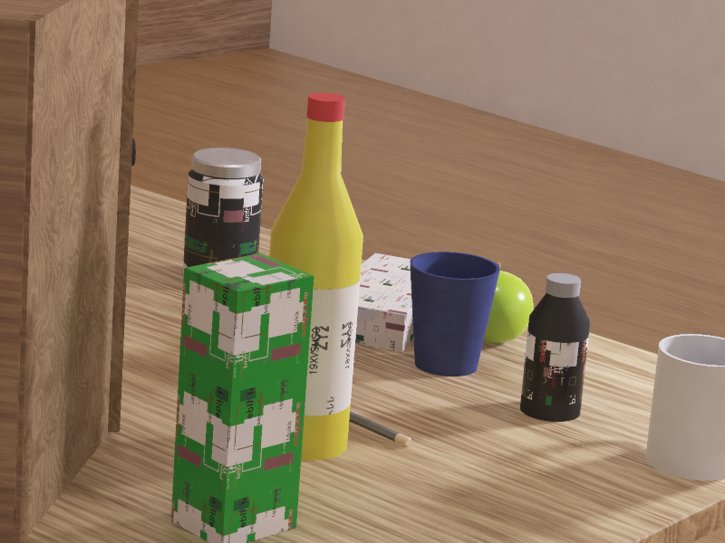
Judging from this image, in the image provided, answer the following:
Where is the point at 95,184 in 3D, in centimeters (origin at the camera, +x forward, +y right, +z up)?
(179.4, -20.8, 6.8)

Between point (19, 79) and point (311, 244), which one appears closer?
point (19, 79)

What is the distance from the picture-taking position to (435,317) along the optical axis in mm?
2104

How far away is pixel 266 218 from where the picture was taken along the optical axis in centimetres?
468.0

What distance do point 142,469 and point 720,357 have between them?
50.4 cm

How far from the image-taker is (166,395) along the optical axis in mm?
2028

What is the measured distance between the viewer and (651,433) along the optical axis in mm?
1952

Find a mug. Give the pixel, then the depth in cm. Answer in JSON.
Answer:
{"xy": [689, 408], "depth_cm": 191.3}

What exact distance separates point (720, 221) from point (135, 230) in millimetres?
2622

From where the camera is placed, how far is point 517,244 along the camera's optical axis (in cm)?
463.4

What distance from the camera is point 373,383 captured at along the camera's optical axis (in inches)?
82.47

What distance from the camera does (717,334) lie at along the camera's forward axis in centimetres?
418.6

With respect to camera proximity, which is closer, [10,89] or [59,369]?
[10,89]

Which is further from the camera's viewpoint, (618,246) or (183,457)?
(618,246)

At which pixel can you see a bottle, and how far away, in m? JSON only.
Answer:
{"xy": [555, 352], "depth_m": 2.016}

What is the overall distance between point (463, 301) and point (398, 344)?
0.11 metres

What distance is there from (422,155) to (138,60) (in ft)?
3.28

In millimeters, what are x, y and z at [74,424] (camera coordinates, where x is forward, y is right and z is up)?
(1821, -228, -122)

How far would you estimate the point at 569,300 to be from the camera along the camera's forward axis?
201.5cm
